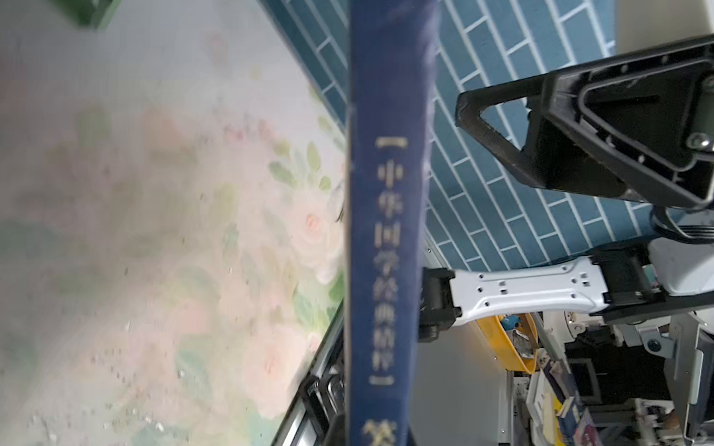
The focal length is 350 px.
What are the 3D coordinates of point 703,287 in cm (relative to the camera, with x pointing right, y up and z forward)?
(35.3, -6.1, 35.0)

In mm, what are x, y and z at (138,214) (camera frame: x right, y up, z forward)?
(-206, 7, 341)

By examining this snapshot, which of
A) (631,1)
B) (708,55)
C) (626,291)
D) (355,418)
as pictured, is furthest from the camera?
(626,291)

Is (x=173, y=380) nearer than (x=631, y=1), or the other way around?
(x=631, y=1)

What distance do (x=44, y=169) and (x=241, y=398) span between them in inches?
10.13

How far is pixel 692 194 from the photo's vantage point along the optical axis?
13.9cm

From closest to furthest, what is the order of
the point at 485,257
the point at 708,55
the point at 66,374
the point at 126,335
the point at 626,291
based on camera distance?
1. the point at 708,55
2. the point at 66,374
3. the point at 126,335
4. the point at 626,291
5. the point at 485,257

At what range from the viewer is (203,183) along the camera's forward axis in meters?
0.406

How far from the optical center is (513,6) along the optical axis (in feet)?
1.763

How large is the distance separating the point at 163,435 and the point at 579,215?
0.719m

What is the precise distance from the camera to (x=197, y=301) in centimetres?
35.8

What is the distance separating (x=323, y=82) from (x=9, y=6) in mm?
465

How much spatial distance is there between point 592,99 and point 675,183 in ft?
0.155

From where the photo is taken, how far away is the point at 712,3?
155 millimetres

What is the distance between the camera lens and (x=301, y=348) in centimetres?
43.9

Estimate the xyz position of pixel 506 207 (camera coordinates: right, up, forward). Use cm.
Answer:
(30.5, 2.7, 71.1)

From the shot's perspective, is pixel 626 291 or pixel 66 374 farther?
pixel 626 291

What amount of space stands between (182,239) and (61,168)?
0.110m

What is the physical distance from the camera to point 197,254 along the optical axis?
1.223 feet

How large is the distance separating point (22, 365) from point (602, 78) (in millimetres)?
383

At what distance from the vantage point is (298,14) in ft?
2.163

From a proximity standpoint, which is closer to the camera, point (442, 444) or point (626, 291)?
point (626, 291)

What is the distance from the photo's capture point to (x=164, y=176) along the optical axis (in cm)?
37.3
